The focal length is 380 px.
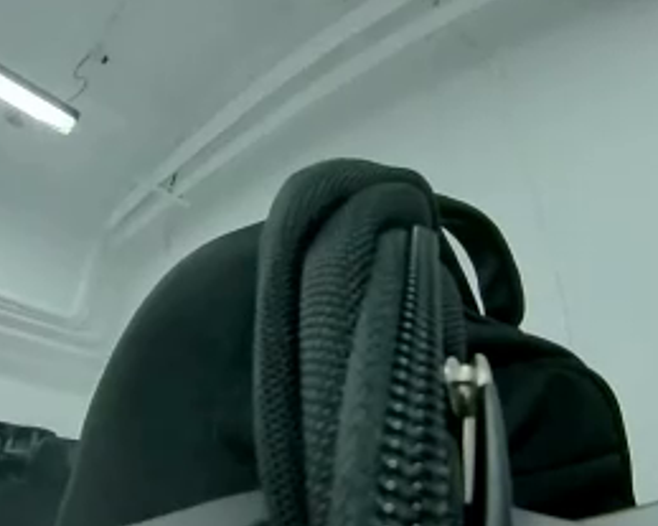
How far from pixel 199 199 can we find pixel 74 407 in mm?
1884

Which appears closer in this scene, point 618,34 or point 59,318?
point 618,34

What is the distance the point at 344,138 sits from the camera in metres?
1.903

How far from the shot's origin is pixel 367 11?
54.83 inches

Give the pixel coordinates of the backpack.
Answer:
[199,384]

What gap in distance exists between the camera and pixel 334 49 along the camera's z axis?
64.47 inches

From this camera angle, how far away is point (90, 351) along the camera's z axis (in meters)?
2.734

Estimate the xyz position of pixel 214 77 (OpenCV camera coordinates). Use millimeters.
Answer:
(-716, -1163, 2260)

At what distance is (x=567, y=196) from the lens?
3.535 feet

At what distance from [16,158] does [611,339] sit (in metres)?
3.626

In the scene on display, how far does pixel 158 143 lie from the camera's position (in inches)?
103.69

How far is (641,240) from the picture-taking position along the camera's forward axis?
88.8cm

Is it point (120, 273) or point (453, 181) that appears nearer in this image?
point (453, 181)

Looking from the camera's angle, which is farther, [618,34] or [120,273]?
[120,273]

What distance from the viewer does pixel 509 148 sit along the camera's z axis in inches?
50.49

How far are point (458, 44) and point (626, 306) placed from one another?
1427 mm

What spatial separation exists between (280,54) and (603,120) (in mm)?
1764

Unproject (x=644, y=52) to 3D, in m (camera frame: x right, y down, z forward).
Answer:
(1.127, -0.797, 1.062)
